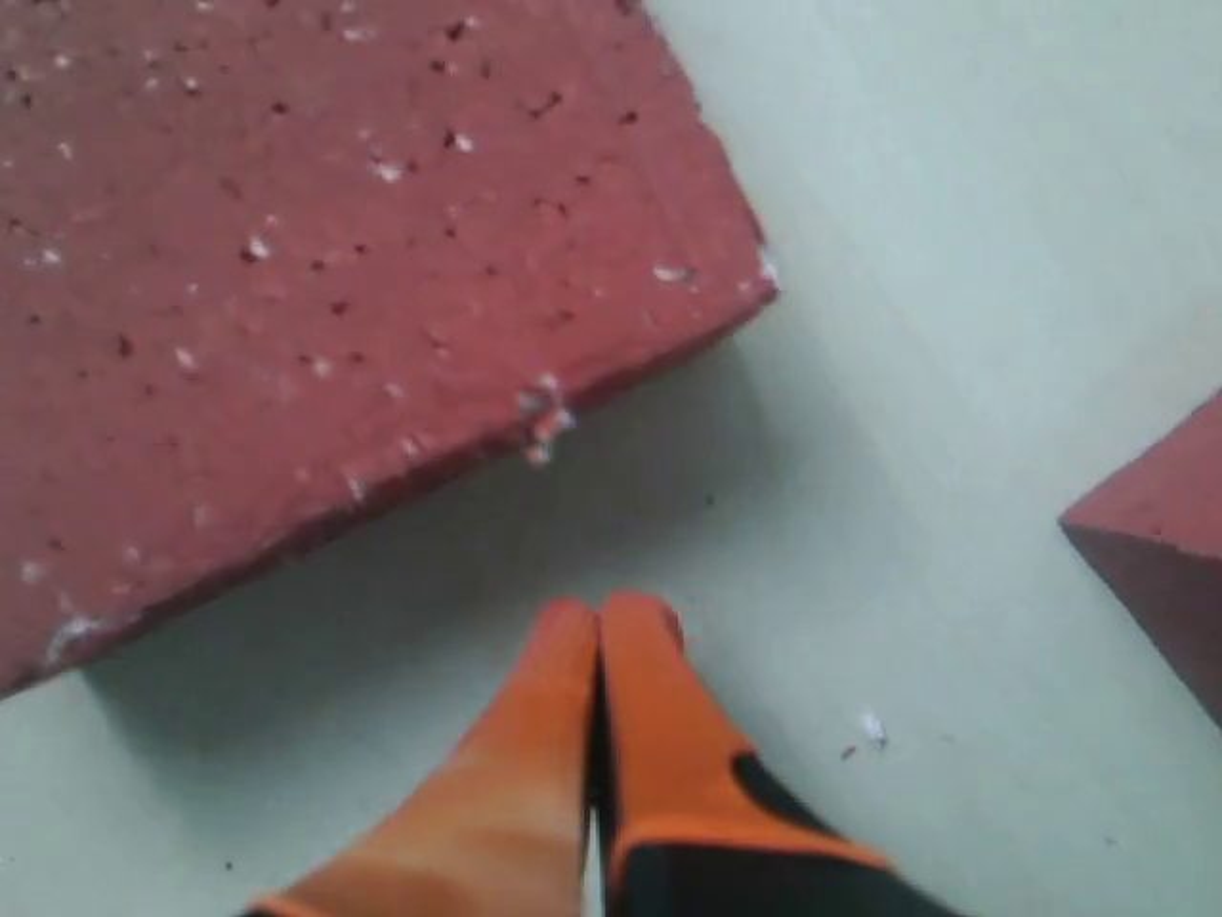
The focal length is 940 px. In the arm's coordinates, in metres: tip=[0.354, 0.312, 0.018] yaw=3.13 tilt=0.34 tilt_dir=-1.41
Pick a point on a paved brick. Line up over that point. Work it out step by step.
Paved brick: at (1165, 545)
Where the gripper would land: (612, 616)
Offset right in the picture ≈ 0.071 m
Offset up in the picture ≈ 0.018 m
Picture right, in the arm's axes = (cos(yaw), sin(yaw)) = (cos(3.13), sin(3.13)) = (-1.000, 0.012)
Picture up, in the arm's axes = (-sin(yaw), cos(yaw)) = (-0.012, -1.000)
Move = offset right · picture right + offset up · picture up = 0.071 · (-1.000, 0.012) + 0.018 · (-0.012, -1.000) = (-0.071, -0.017) m
New position = tip + move = (0.354, 0.312) + (-0.071, -0.017) = (0.283, 0.295) m
Distance to move = √((-0.071)² + (-0.017)²) = 0.073 m
Lined up to begin with (within 0.02 m)? 0.073 ≥ 0.02, so no
